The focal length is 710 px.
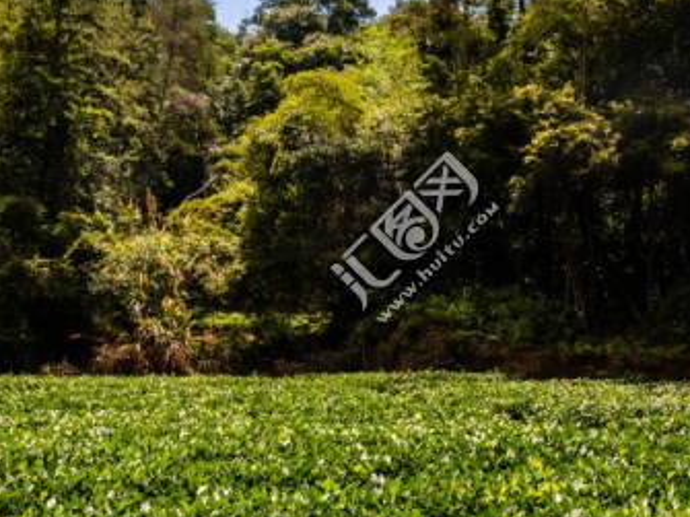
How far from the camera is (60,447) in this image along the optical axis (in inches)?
258

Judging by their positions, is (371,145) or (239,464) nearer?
(239,464)

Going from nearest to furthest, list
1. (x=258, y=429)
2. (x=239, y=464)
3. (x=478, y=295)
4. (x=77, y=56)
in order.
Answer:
1. (x=239, y=464)
2. (x=258, y=429)
3. (x=478, y=295)
4. (x=77, y=56)

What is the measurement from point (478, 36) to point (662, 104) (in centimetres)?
672

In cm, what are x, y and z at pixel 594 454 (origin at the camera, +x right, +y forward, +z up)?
(213, 586, -163)

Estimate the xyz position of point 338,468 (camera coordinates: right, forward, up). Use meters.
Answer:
(0.00, 5.52, -1.59)

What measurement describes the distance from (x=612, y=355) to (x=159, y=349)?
1225 centimetres

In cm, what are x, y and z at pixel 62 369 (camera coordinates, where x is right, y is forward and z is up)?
(-797, 2173, -315)

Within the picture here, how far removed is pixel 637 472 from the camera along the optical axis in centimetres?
500

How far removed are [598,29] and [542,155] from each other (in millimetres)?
3582

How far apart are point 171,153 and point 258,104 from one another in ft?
18.7

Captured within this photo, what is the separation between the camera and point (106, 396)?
1140 centimetres

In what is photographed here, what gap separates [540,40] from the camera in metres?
19.0

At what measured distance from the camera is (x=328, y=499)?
4544 millimetres

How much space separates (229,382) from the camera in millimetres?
15109

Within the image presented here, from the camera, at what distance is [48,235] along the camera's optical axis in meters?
23.7

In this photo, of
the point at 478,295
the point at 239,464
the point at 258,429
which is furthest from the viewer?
the point at 478,295

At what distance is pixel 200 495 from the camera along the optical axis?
179 inches

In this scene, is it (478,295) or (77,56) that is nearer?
(478,295)

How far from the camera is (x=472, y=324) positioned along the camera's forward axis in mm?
18816

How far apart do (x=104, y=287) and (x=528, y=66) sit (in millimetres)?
14043

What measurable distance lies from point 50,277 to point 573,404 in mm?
18155

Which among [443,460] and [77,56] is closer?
[443,460]
